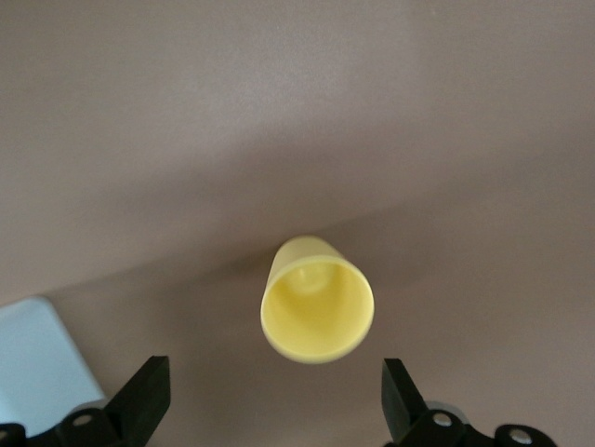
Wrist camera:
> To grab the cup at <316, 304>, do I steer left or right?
Right
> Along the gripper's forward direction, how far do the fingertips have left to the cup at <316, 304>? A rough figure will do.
156 mm
